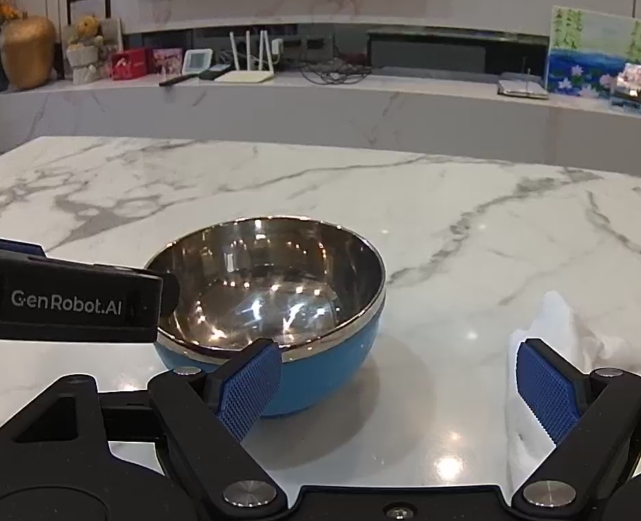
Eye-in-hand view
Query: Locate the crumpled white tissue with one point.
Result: (561, 332)
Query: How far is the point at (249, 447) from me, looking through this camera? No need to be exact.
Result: 24 cm
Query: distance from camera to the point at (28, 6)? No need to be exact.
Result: 203 cm
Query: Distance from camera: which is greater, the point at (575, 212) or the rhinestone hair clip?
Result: I can't tell, because I don't see any rhinestone hair clip.
